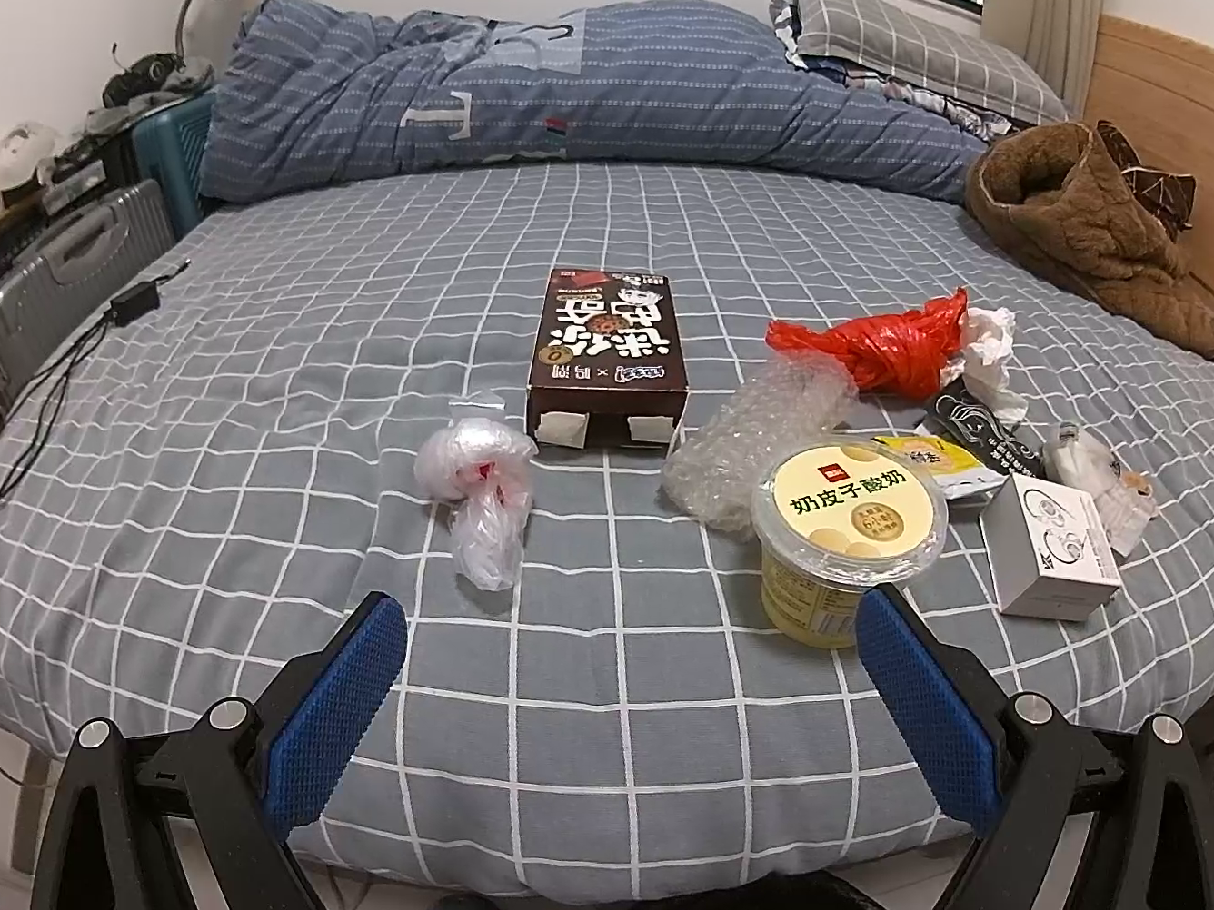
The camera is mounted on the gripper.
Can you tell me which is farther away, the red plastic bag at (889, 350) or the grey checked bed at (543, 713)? Comparing the red plastic bag at (889, 350) with the grey checked bed at (543, 713), the object at greater depth is the red plastic bag.
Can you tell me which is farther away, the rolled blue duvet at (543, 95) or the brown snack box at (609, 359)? Comparing the rolled blue duvet at (543, 95) with the brown snack box at (609, 359), the object at greater depth is the rolled blue duvet.
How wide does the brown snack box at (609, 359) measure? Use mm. The real width of the brown snack box at (609, 359) is roughly 90 mm.
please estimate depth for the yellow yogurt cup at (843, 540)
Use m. The yellow yogurt cup at (843, 540) sits 0.203 m from the camera.
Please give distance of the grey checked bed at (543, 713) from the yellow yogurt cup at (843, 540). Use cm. Between the grey checked bed at (543, 713) and the yellow yogurt cup at (843, 540), the distance is 14.1 cm.
